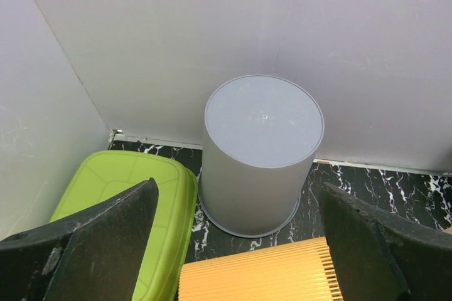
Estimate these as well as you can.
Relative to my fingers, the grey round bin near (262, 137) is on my right.
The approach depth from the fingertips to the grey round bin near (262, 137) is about 20 cm.
